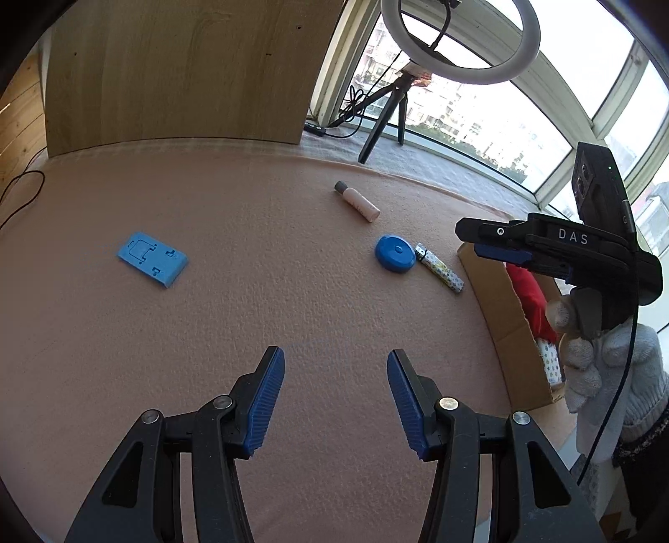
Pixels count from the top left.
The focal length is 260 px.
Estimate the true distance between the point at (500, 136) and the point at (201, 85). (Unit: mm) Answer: 770 mm.
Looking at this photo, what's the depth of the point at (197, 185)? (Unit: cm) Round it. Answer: 27 cm.
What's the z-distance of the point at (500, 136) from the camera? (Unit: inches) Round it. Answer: 22 in.
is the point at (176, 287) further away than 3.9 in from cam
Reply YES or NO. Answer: YES.
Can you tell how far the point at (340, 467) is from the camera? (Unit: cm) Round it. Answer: 17 cm.
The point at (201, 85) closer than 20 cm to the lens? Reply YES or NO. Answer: NO.
